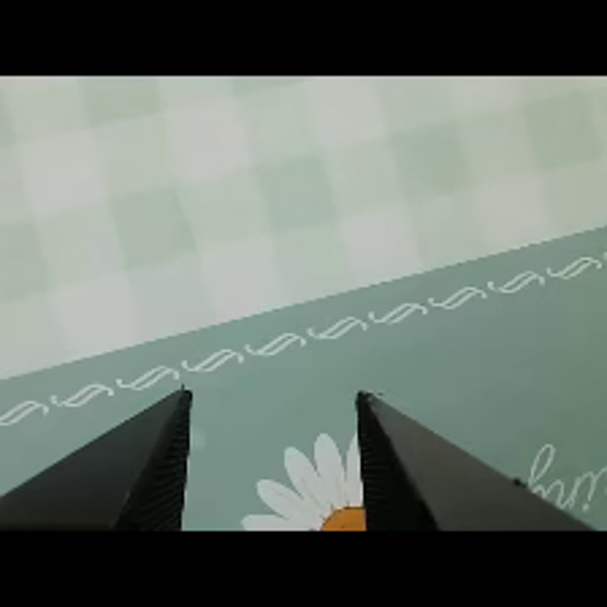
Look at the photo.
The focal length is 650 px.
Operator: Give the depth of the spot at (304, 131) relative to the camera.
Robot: ~36.0 centimeters
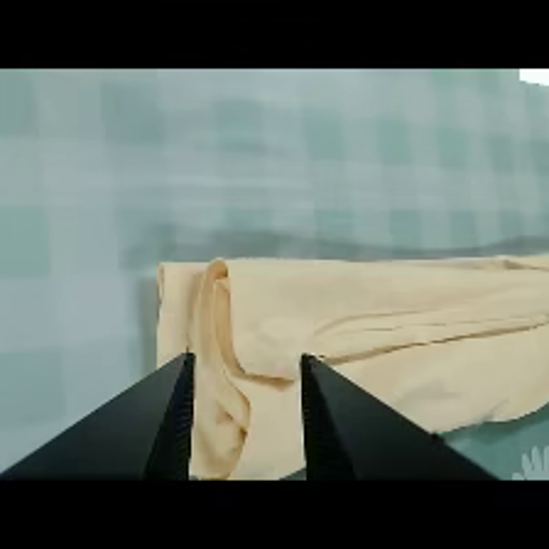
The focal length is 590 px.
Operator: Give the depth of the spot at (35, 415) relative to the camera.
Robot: ~31.3 centimeters
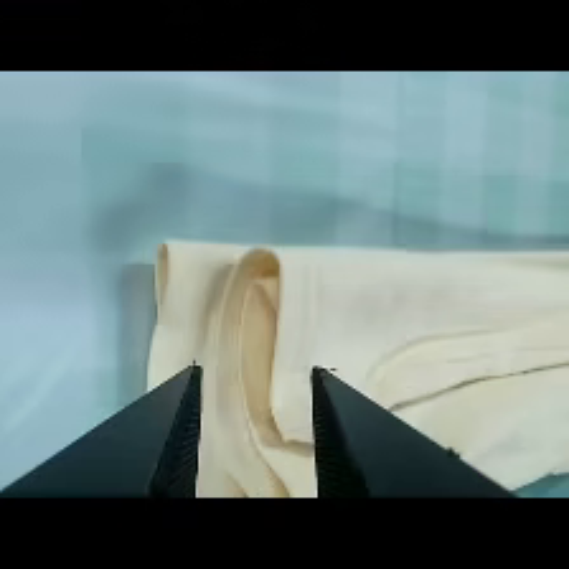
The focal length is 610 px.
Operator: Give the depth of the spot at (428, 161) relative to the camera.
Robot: ~32.3 centimeters
